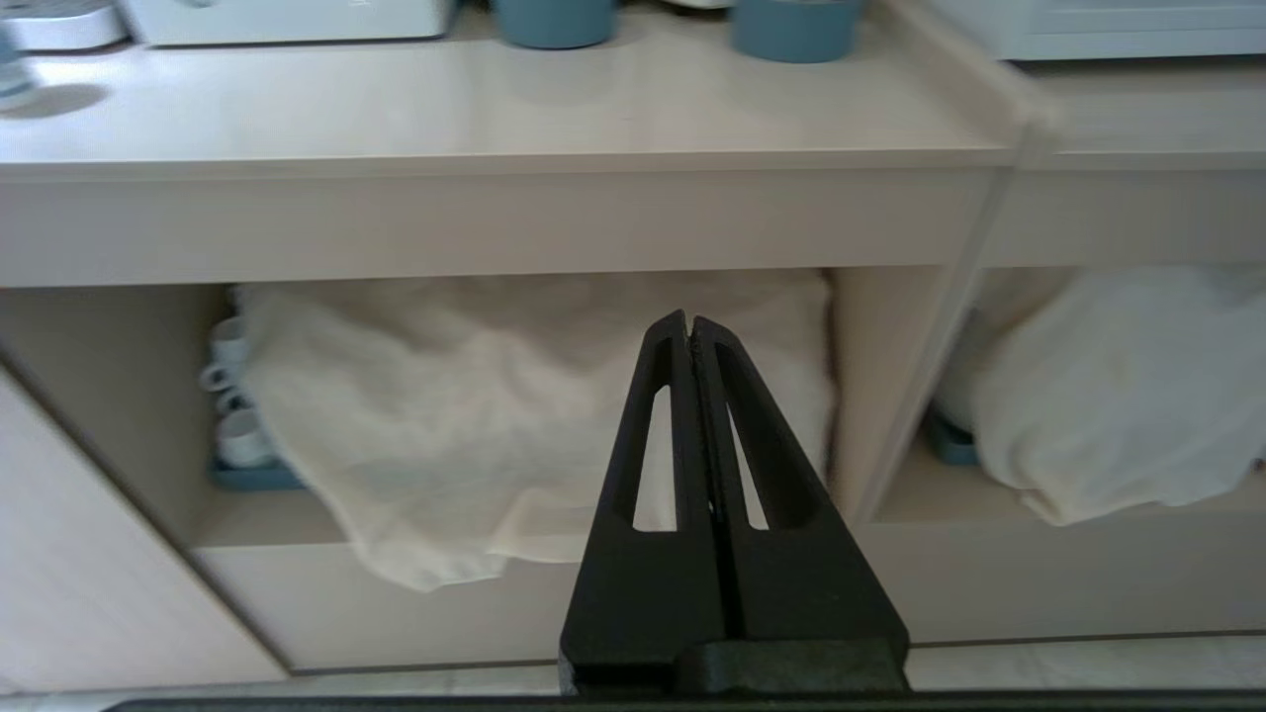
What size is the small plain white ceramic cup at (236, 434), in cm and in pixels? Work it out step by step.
Real size ≈ 7.2 cm
Opposite edges: (228, 416), (253, 467)
Size in the image = √((253 − 228)² + (467 − 416)²) = 57 px
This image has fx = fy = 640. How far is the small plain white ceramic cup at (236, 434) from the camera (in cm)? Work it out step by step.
Distance from the camera = focal length × real size ÷ size in the image = 640 × 7.2 ÷ 57 = 80.8 cm
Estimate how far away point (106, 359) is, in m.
0.648
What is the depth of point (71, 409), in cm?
60.7
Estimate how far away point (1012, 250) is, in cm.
52.1
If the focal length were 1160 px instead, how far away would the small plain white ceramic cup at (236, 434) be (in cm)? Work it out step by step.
Distance from the camera = focal length × real size ÷ size in the image = 1160 × 7.2 ÷ 57 = 146.5 cm
